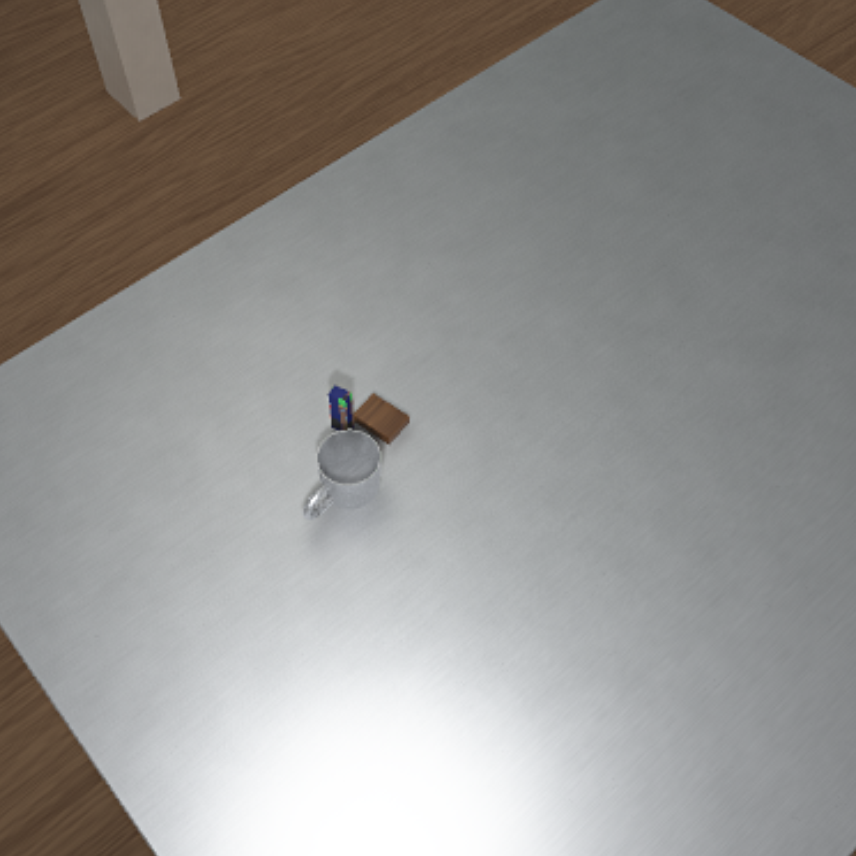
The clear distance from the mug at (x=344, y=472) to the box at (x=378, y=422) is 0.035 m.
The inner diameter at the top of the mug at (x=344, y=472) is 0.070 m.
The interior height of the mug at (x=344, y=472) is 0.060 m.
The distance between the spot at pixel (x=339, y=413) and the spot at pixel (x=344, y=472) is 0.071 m.
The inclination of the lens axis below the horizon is 58 degrees.
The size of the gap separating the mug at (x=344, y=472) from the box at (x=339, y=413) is 0.031 m.
